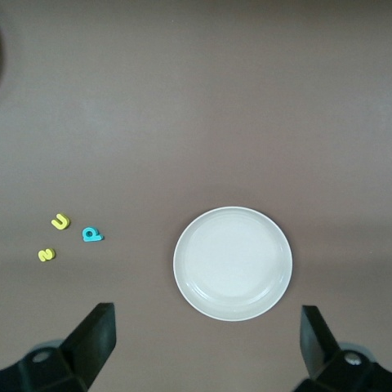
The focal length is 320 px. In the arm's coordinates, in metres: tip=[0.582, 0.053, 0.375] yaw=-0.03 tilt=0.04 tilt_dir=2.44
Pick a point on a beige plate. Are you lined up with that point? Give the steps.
Beige plate: pixel (232, 263)
Where the gripper would land: (229, 213)
Offset right in the picture ≈ 0.004 m
Offset up in the picture ≈ -0.088 m
Picture right, in the arm's axes = (cos(yaw), sin(yaw)) = (cos(-0.03), sin(-0.03)) = (1.000, -0.030)
Picture up, in the arm's axes = (-sin(yaw), cos(yaw)) = (0.030, 1.000)
Move = offset right · picture right + offset up · picture up = 0.004 · (1.000, -0.030) + (-0.088) · (0.030, 1.000) = (0.001, -0.088) m
Target = tip + move = (0.582, 0.053) + (0.001, -0.088) = (0.583, -0.035) m
Length of the move = √(0.001² + (-0.088)²) = 0.088 m
Lined up (within 0.02 m)? 0.088 ≥ 0.02, so no
